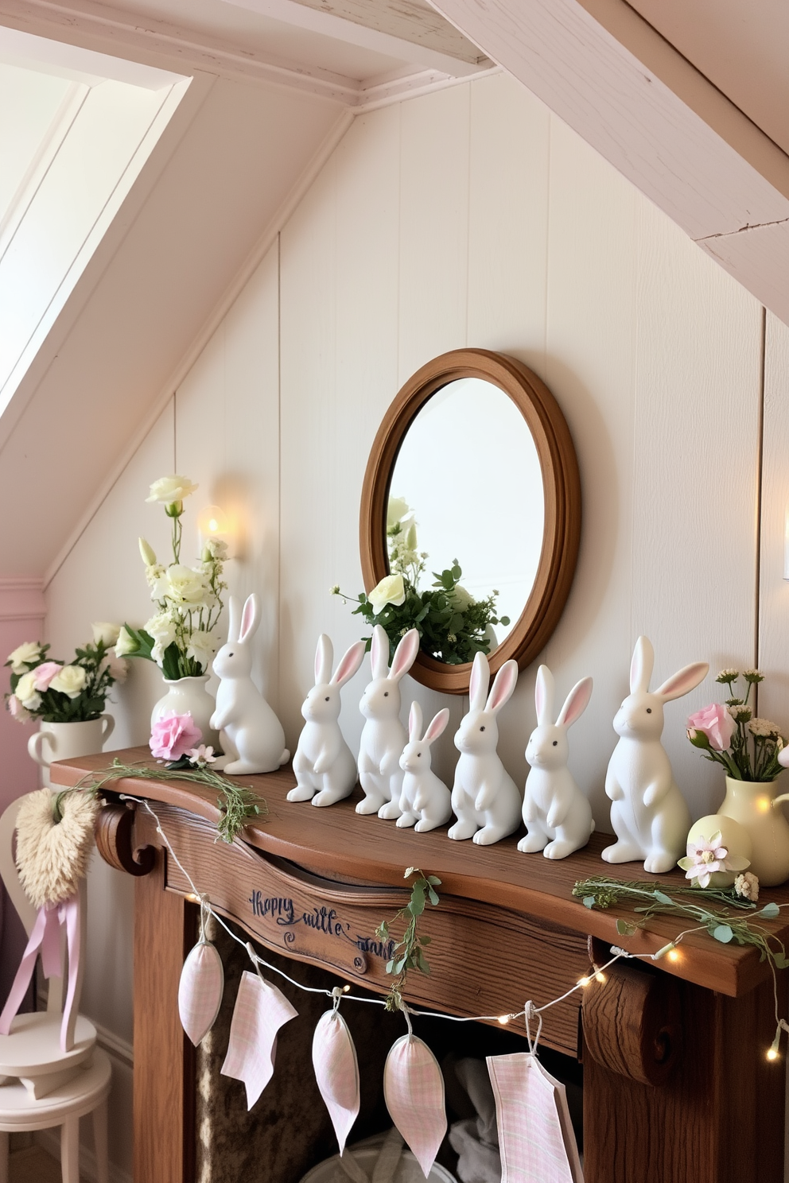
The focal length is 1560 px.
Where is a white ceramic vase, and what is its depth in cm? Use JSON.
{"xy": [68, 741], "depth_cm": 211.1}
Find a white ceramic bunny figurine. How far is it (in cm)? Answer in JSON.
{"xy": [647, 771], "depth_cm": 146.8}
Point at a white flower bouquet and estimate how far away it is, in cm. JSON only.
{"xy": [177, 595], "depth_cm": 190.3}
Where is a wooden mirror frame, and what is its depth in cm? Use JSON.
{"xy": [553, 486], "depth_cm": 159.7}
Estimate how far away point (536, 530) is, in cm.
163.2
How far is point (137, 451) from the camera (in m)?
2.14
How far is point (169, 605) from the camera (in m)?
1.93
